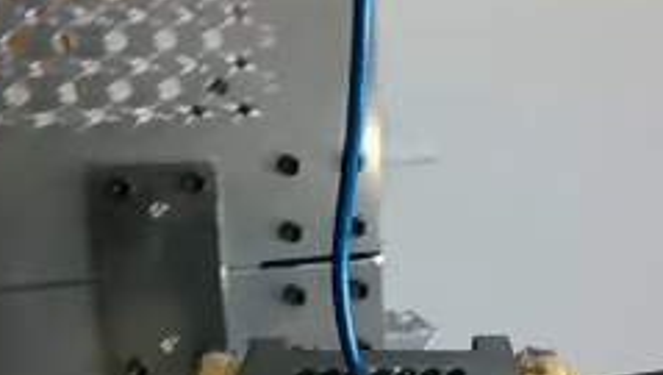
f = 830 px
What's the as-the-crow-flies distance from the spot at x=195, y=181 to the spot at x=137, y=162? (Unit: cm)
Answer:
Around 2.6cm.
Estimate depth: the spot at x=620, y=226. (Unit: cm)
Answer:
That's 45.6cm.
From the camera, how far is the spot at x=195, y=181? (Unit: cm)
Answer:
I'd estimate 36.6cm.
